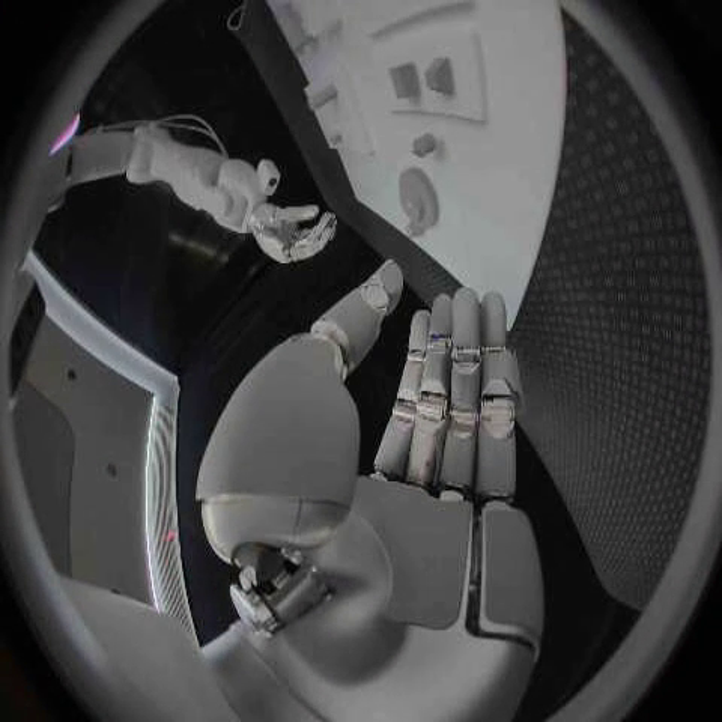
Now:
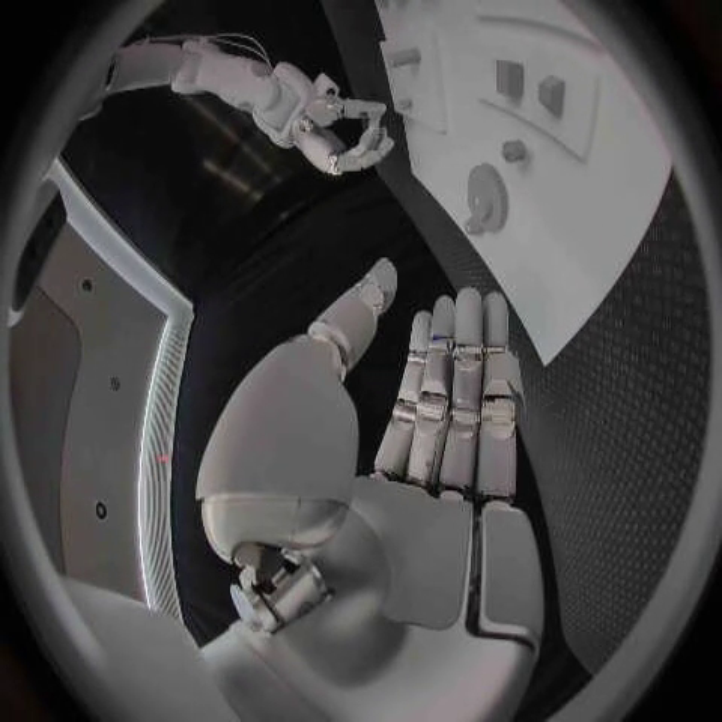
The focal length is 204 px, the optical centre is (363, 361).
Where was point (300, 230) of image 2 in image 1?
[270, 282]
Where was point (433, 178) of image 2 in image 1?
[375, 198]
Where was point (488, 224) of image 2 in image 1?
[424, 223]
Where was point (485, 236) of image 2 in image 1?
[427, 235]
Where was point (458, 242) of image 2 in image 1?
[408, 251]
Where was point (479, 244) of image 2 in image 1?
[425, 244]
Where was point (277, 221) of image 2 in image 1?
[247, 279]
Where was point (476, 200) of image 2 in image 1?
[409, 204]
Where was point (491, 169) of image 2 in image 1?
[414, 170]
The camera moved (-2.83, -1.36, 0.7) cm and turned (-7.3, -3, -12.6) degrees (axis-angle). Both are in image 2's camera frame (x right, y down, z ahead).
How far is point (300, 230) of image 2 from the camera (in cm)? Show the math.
Match in image 1: (270, 282)
Lens distortion: too large to triangulate
Depth by eye ~ 142.4 cm
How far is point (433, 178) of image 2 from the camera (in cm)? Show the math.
Match in image 1: (375, 198)
Lens distortion: too large to triangulate
Depth by eye ~ 28.7 cm
